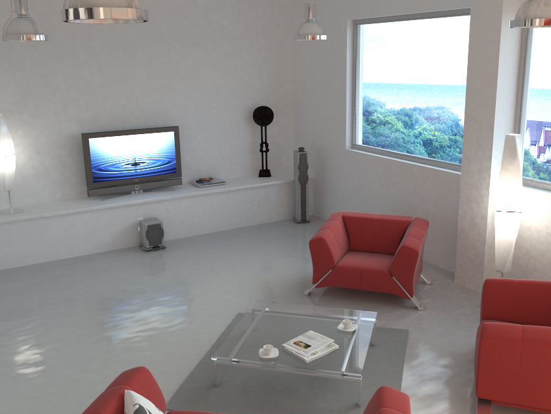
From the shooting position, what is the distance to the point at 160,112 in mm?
8466

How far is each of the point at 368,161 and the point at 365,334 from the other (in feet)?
12.0

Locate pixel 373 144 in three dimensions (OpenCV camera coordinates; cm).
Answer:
(137, -87, 801)

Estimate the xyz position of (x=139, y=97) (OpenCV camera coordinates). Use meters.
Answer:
(-1.95, -1.57, 8.26)

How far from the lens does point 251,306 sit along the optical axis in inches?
211

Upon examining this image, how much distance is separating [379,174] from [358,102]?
44.8 inches

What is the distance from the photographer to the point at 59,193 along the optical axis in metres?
8.01

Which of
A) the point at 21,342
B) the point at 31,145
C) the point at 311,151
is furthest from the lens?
the point at 311,151

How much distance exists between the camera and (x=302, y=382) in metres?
4.62

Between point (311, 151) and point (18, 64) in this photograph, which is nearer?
point (18, 64)

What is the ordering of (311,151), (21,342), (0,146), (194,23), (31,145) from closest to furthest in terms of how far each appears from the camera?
(21,342), (0,146), (31,145), (194,23), (311,151)

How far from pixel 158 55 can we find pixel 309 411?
5.78 metres

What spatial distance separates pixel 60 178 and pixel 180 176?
1.65 metres

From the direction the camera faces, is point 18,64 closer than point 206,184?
Yes

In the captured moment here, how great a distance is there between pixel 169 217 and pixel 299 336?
4.04 meters

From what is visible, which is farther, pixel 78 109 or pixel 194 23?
pixel 194 23

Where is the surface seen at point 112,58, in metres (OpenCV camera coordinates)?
(-2.25, -2.04, 7.97)

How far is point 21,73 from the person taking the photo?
747cm

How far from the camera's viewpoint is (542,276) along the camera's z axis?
5758mm

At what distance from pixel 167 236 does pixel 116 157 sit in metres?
1.32

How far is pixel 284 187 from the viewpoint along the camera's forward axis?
29.8 feet

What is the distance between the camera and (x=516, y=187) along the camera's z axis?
5418 millimetres

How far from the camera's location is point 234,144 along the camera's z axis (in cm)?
916
